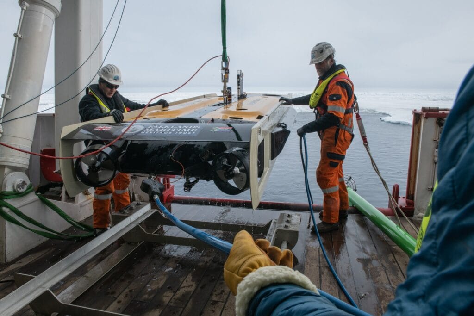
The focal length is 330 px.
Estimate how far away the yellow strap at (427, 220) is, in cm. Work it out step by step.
Edges: (437, 182), (415, 252)
Physical size ~ 14.7 cm
Size in pixels = sqrt((437 - 415)**2 + (252 - 182)**2) = 73 px
Depth = focal length * physical size / size in pixels = 330 * 14.7 / 73 = 66.5 cm
